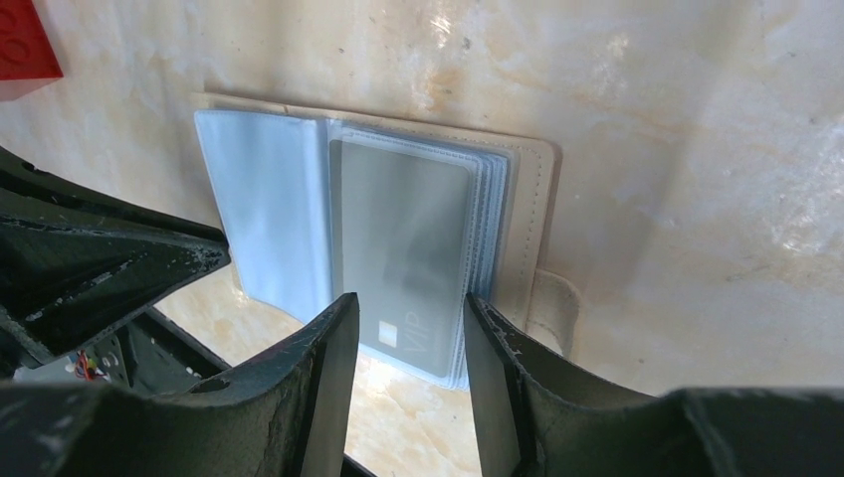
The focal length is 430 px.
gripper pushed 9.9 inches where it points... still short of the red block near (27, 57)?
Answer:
No.
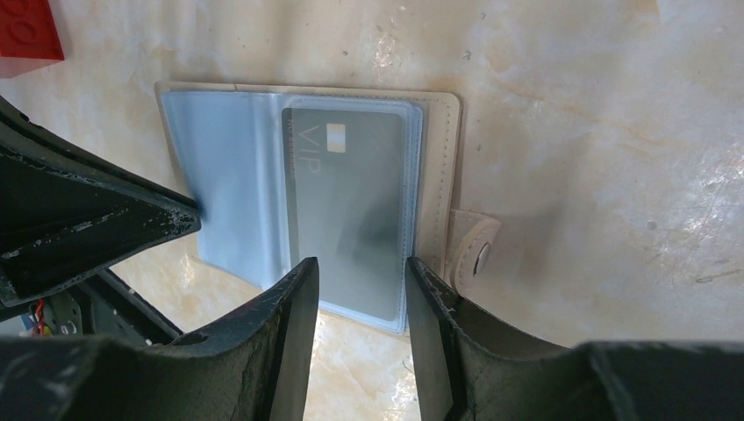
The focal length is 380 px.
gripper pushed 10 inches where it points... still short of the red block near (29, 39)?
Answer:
No.
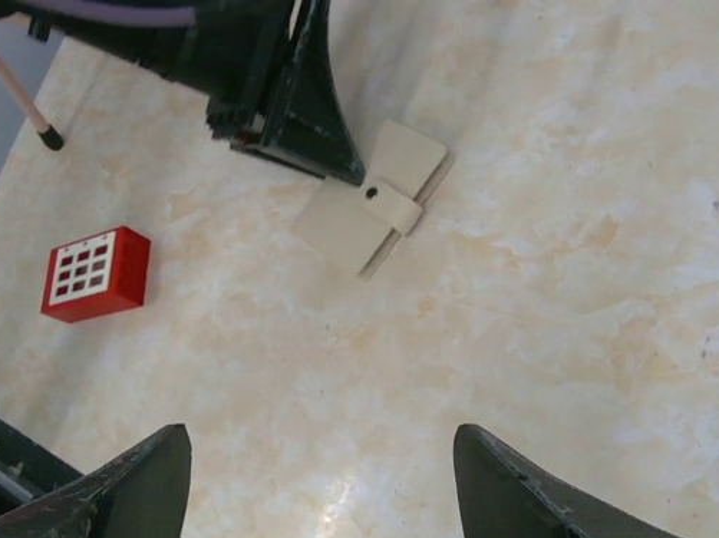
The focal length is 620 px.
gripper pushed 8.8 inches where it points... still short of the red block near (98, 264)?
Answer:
Yes.
